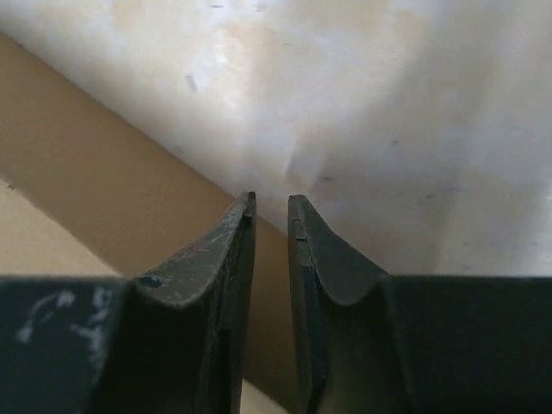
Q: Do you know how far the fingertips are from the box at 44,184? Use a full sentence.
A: Measured at the fingertips, my distance to the box at 44,184 is 3.0 inches.
